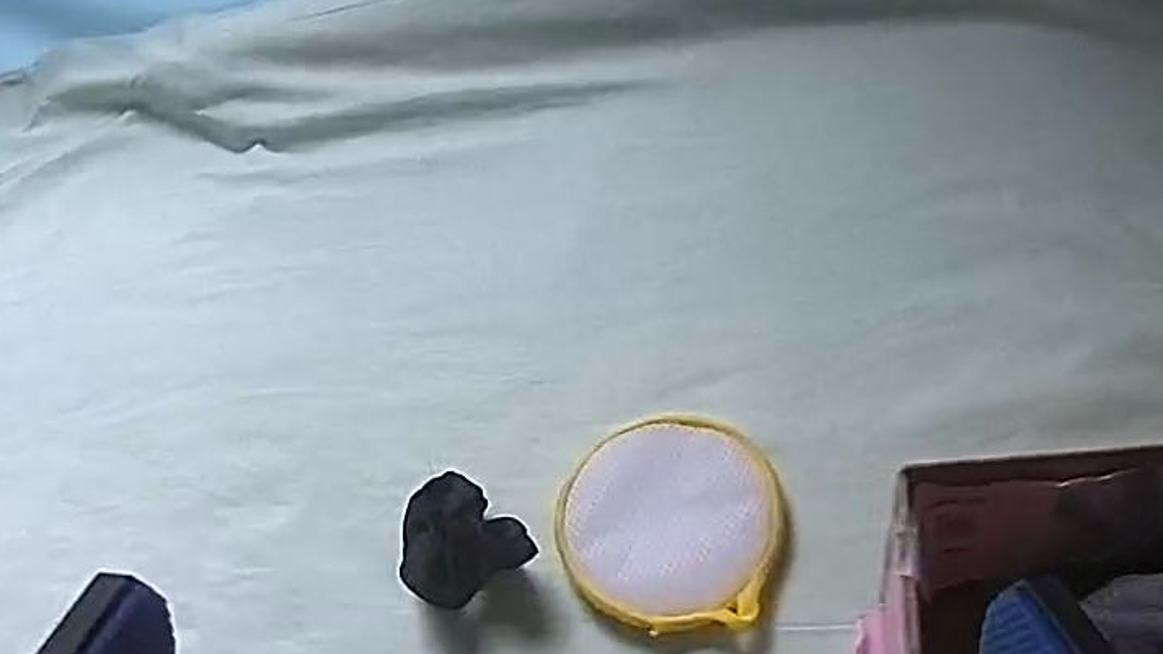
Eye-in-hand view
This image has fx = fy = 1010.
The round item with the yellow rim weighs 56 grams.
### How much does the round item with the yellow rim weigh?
56 grams

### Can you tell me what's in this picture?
A crumpled black piece of fabric and a round white mesh item with a yellow rim lie on a pale sheet, with an open box at the lower right and blue and black gripper tips at the bottom edge.

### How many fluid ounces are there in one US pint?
16 fluid ounces

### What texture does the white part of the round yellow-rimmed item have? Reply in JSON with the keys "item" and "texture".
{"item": "round yellow-rimmed item", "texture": "fine mesh"}

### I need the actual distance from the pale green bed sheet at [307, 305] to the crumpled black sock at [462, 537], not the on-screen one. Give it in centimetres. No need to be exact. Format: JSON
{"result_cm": 20}

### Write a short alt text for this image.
Crumpled black cloth beside a round, yellow-edged mesh item on a pale sheet.

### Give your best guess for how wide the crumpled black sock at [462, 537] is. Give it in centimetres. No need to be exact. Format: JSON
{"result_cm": 5}

